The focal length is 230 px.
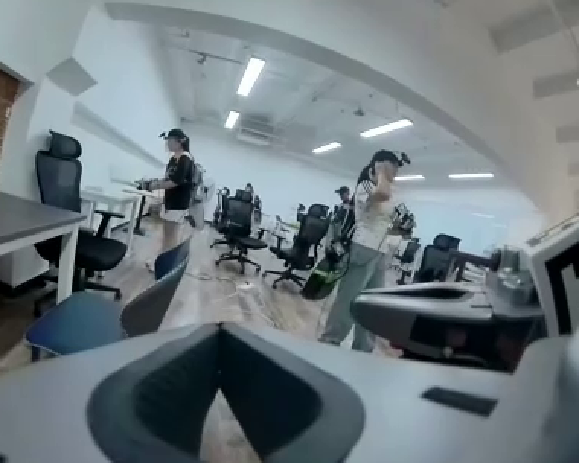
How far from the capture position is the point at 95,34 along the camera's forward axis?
79.2cm

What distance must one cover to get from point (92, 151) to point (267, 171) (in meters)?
3.797

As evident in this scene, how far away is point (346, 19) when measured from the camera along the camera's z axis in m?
1.355

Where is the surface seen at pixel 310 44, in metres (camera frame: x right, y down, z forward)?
(0.217, -1.230, 1.313)

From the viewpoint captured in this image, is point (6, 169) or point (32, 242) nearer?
point (32, 242)

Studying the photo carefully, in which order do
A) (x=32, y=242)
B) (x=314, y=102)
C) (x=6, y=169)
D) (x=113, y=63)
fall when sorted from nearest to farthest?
(x=32, y=242) → (x=6, y=169) → (x=113, y=63) → (x=314, y=102)

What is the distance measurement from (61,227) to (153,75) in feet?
10.264

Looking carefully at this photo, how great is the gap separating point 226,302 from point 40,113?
2106 millimetres

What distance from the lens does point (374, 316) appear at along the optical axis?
167 mm

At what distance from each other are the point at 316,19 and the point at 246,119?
3.832 m

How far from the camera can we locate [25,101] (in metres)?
0.610

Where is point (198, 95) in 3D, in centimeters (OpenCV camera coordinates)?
(-178.4, -294.6, 413.9)

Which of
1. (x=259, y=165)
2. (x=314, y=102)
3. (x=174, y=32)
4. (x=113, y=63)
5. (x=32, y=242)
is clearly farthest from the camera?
(x=259, y=165)

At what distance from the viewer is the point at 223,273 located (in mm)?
2814

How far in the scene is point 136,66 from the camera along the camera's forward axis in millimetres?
1874

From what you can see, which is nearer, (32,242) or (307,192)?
(32,242)

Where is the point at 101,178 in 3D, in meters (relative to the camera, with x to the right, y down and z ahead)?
(-2.111, -0.596, 1.990)

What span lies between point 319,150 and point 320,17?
4192 millimetres

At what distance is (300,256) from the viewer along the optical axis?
2.862 metres

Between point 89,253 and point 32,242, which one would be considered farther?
point 89,253

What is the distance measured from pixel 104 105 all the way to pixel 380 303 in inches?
98.45

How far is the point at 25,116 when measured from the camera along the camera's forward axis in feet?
2.072

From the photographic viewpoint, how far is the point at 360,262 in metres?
1.586
